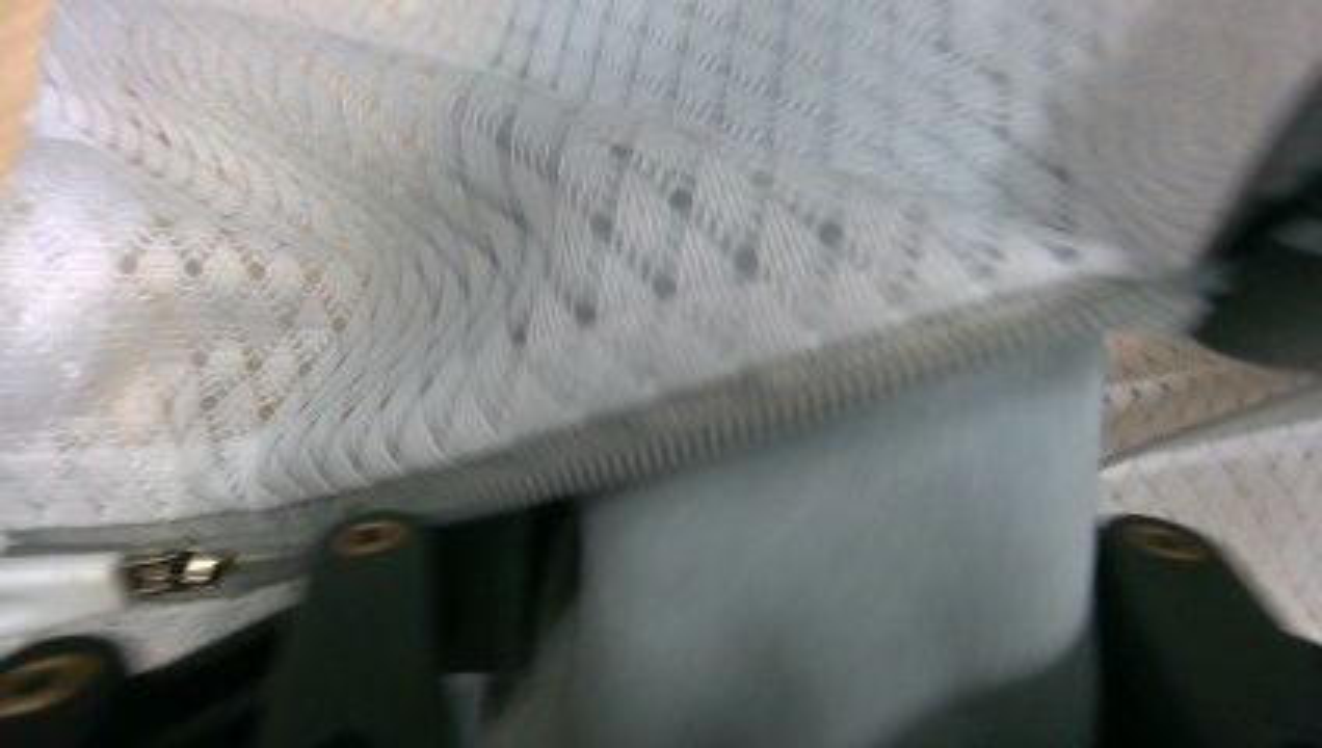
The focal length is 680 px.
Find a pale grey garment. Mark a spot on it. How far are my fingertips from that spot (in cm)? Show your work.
Where the fingertips would meet: at (718, 419), depth ≈ 11.4 cm
Pale grey garment: at (837, 590), depth ≈ 6.4 cm
Forward = object depth - fingertip depth = 6.4 - 11.4 = -5.0 cm
Right of the fingertips ≈ 0.7 cm
Down from the fingertips ≈ 1.3 cm
Straight-line distance = √(forward² + right² + down²) = √((-5.0)² + 0.7² + 1.3²) = 5.2 cm
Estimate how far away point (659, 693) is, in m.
0.066
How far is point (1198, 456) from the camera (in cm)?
13.3
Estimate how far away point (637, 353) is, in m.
0.070
